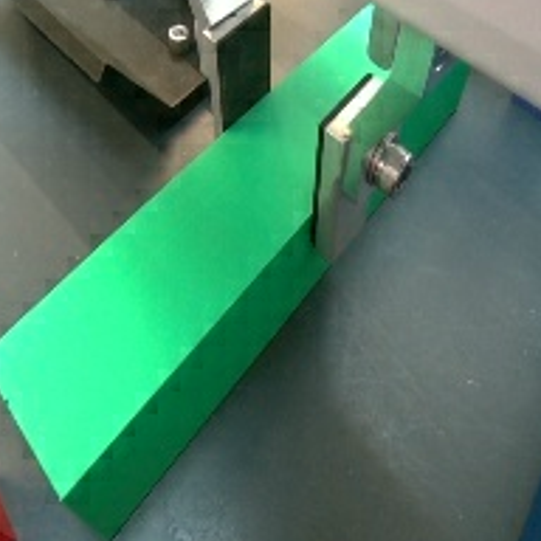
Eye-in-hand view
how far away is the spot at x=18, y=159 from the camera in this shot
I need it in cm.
Approximately 18.2 centimeters.
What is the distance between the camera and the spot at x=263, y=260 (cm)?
The camera is 13.0 centimeters from the spot at x=263, y=260.
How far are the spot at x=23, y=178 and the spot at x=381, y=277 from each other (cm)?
I get 14.6 centimeters.
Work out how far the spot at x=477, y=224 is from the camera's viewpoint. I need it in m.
It's roughly 0.179 meters from the lens.
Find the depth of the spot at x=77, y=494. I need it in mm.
That's 104 millimeters.
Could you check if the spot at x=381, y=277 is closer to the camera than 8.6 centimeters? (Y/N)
N.
